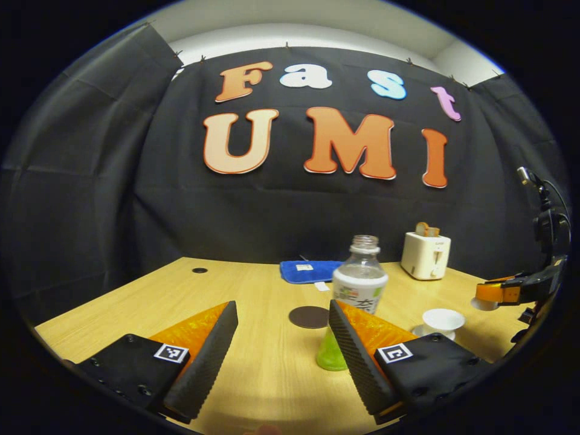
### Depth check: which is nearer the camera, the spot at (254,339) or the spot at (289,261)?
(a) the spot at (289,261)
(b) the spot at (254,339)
b

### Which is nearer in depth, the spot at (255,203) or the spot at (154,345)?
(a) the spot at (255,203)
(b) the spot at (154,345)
b

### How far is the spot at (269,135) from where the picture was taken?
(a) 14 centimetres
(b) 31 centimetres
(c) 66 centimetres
c

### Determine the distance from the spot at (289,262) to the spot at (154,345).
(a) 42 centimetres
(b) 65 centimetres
b

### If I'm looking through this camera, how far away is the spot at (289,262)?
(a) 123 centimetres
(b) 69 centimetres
b

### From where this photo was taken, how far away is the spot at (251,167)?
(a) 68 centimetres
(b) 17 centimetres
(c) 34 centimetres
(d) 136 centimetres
a

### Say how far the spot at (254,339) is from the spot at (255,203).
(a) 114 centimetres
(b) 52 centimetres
b

